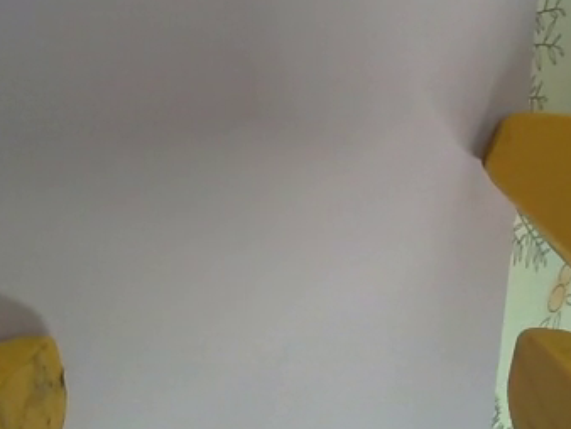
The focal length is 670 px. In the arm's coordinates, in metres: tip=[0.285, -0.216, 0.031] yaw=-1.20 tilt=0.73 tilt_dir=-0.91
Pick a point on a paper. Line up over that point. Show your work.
Paper: at (137, 14)
Where the gripper would land: (196, 306)
Error right in the image: about -0.008 m
Error up in the image: about 0.049 m
Image right, in the arm's axes = (cos(yaw), sin(yaw)) = (cos(-1.20), sin(-1.20)) = (0.362, -0.932)
Image up, in the arm's axes = (-sin(yaw), cos(yaw)) = (0.932, 0.362)
Move = error right * image right + error up * image up = -0.008 * (0.362, -0.932) + 0.049 * (0.932, 0.362) = (0.043, 0.025) m
Goal = tip + move = (0.285, -0.216) + (0.043, 0.025) = (0.328, -0.191) m
Distance to move = sqrt(0.043^2 + 0.025^2) = 0.050 m
Lined up before moving (within 0.02 m)? 0.050 >= 0.02, so no
